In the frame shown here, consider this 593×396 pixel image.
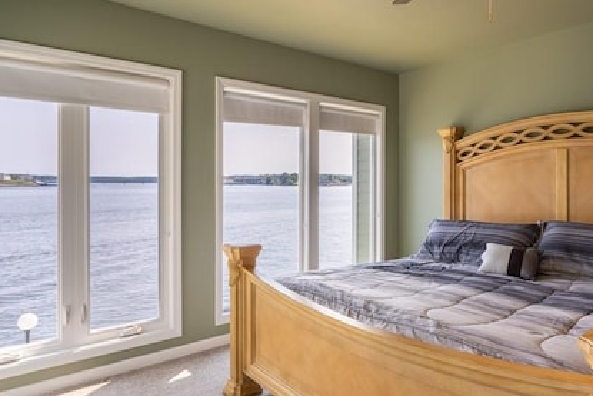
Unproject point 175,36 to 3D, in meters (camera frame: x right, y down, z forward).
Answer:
(-0.89, -1.21, 3.15)

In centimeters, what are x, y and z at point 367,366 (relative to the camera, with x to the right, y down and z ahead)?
(29, 66, 167)

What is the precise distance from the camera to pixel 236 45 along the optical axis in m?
3.43

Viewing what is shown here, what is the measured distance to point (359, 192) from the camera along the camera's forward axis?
442cm

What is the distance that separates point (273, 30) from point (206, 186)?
134cm

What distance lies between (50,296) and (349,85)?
9.93 ft

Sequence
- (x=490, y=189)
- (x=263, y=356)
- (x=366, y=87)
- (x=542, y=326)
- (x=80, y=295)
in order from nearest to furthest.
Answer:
(x=542, y=326)
(x=263, y=356)
(x=80, y=295)
(x=490, y=189)
(x=366, y=87)

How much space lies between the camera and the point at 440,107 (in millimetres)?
4078

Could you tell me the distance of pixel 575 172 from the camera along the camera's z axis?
2999 mm

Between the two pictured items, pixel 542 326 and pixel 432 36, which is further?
pixel 432 36

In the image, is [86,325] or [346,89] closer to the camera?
[86,325]

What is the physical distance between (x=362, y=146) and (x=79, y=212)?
107 inches

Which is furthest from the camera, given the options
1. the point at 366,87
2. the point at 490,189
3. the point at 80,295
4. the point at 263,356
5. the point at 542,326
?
the point at 366,87

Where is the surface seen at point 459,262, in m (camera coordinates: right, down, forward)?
(1.18, 0.46, 2.98)

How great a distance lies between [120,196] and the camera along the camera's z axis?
305 centimetres

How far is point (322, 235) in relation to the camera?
4.08 meters

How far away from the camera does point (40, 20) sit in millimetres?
2645

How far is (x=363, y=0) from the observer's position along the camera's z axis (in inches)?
107

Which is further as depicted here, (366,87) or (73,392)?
(366,87)

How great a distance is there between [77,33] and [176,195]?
1225 millimetres

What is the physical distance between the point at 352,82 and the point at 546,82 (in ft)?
5.74

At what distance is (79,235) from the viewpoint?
288 cm

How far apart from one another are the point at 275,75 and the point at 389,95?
1.44m
